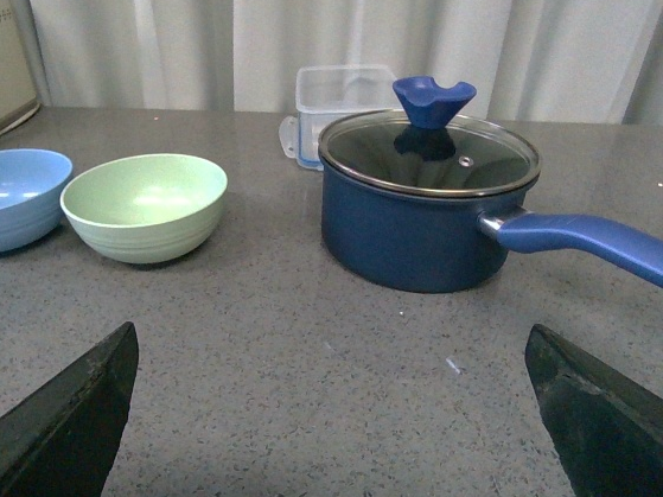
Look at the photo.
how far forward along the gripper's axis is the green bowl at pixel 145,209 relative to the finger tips 32 cm
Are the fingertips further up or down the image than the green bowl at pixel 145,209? down
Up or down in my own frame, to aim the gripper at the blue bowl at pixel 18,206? down
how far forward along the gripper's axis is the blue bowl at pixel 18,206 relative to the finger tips 25 cm
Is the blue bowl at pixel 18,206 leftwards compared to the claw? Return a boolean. true
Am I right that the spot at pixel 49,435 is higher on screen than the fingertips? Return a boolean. false
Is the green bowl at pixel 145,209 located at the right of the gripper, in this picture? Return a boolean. false
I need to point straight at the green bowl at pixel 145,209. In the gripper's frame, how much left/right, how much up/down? 14 cm to the left; 14 cm down
